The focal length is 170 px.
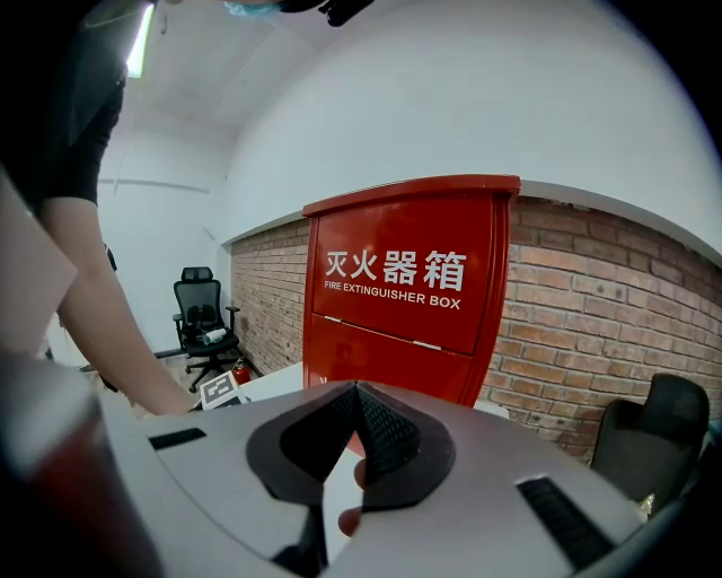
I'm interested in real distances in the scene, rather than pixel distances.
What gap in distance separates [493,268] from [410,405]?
0.573 ft

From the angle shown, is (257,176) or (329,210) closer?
(329,210)

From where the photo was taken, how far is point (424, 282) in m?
0.206

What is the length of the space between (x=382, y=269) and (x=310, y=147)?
907 millimetres

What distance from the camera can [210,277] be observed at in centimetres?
156.2

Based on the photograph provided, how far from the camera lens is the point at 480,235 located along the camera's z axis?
0.161m

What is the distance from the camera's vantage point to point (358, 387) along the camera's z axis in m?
0.096

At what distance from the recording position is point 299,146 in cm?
74.3

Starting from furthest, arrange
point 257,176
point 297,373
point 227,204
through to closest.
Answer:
1. point 227,204
2. point 257,176
3. point 297,373

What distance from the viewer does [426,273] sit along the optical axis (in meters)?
0.203

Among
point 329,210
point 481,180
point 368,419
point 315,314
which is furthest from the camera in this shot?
point 315,314

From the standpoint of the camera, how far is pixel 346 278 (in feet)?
0.915

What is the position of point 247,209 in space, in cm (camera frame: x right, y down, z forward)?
(-89.4, -73.7, 116.1)

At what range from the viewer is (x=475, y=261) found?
16.8 centimetres

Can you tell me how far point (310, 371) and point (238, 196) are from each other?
1841mm

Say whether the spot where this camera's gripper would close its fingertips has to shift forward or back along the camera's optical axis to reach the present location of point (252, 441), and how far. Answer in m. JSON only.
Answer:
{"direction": "back", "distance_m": 0.065}

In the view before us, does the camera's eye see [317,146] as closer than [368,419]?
No

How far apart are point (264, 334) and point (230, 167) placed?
2.220 meters

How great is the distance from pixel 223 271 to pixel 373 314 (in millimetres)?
2464

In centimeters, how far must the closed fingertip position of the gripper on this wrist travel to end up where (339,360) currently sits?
20.9

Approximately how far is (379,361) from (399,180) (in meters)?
0.525

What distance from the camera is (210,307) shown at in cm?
158.0

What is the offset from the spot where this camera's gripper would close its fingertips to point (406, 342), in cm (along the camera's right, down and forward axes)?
(7.7, 0.7, 12.1)

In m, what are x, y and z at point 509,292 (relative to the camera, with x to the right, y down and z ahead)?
(0.477, -0.020, 0.427)

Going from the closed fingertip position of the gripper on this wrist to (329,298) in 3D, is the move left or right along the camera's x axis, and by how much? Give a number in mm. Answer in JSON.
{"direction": "left", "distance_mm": 42}

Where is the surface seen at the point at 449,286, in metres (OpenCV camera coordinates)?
(0.111, -0.016, 0.189)

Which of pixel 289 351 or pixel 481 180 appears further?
pixel 289 351
